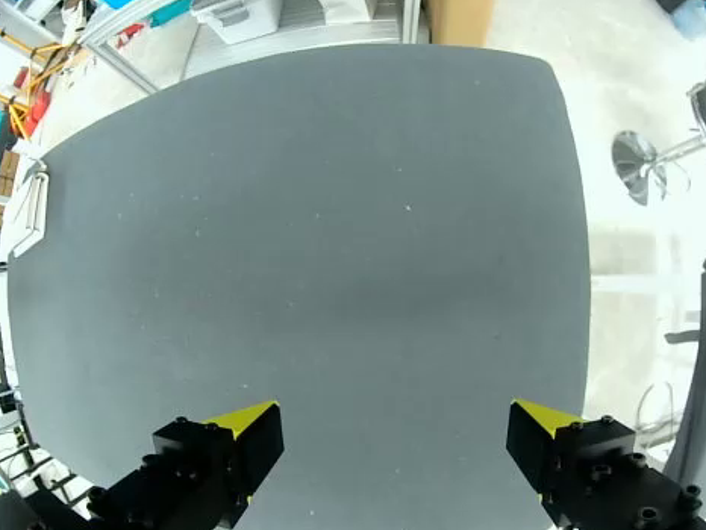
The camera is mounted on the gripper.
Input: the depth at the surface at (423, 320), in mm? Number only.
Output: 321
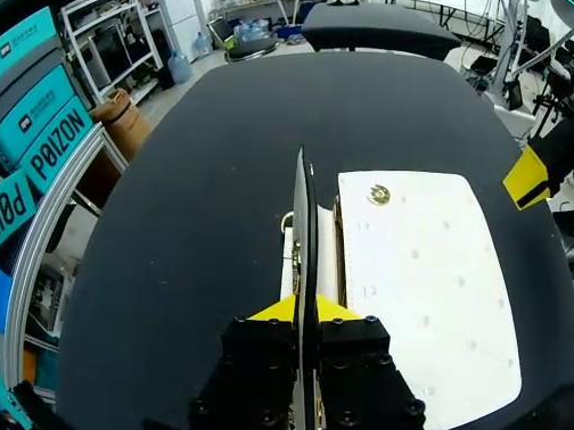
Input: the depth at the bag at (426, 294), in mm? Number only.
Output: 126
